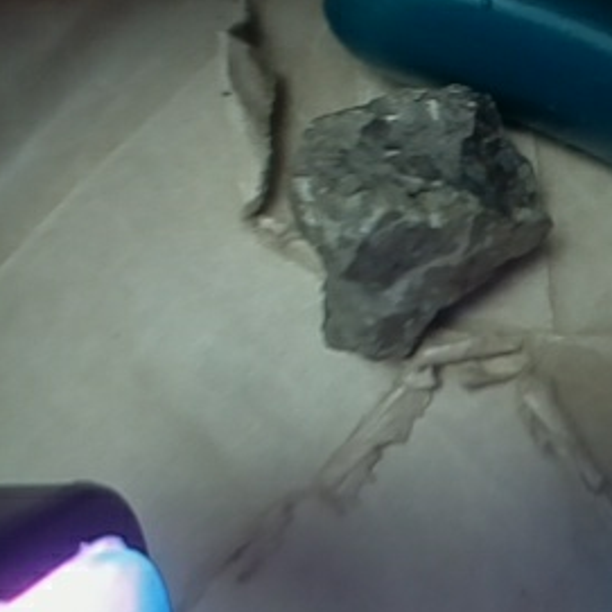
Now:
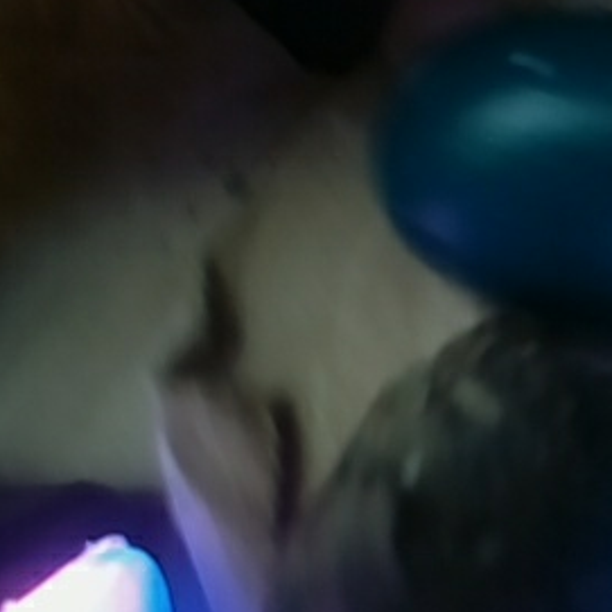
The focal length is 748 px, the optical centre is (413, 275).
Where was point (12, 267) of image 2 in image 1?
[135, 21]
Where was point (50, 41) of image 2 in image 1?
out of view
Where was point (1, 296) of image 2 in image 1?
[128, 36]
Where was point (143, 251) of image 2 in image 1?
[208, 18]
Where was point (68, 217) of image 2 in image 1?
out of view
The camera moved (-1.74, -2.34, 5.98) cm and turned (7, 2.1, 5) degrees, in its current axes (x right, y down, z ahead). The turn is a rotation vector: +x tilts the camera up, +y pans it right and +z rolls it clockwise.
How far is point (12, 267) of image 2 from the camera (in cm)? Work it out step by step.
Same point in image 1: (135, 21)
Lens distortion: too large to triangulate
Estimated depth ≈ 7.2 cm
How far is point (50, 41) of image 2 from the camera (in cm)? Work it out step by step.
Same point in image 1: out of view, so can't triangulate
Estimated depth ≈ 7.1 cm
